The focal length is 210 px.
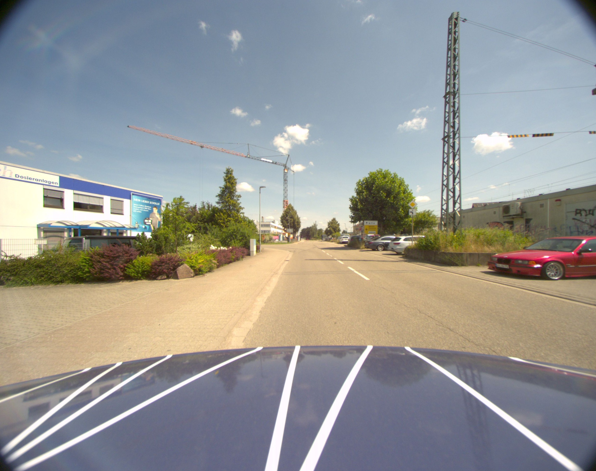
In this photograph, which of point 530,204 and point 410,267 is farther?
point 530,204

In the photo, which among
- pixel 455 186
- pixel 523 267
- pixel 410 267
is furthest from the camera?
pixel 455 186

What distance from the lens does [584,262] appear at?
6.36 m

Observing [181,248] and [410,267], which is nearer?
[410,267]

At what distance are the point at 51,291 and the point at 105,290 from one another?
203 cm

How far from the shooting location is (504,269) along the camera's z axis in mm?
7082

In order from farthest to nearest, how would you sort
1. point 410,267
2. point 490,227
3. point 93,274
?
1. point 490,227
2. point 410,267
3. point 93,274

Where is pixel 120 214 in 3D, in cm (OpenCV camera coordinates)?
(-1593, -192, 1927)

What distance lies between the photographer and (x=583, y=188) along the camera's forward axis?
9911mm

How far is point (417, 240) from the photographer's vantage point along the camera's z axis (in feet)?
41.3

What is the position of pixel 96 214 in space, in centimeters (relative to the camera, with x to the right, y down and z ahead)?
(-1645, -167, 1750)

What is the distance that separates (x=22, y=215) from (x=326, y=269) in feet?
63.8

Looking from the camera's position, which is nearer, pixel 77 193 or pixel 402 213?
pixel 77 193

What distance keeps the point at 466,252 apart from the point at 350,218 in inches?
652

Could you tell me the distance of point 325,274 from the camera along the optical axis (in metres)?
9.23

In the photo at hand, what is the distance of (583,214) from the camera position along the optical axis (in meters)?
9.91

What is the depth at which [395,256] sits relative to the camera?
1583 cm

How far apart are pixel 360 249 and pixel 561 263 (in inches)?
658

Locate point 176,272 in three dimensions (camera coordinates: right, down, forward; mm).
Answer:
(-4717, 1423, 8236)

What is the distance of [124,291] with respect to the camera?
6.97 metres

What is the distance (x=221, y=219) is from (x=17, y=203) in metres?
12.8

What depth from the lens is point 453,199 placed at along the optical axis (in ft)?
37.1

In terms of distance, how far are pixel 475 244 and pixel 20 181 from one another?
26.8 m
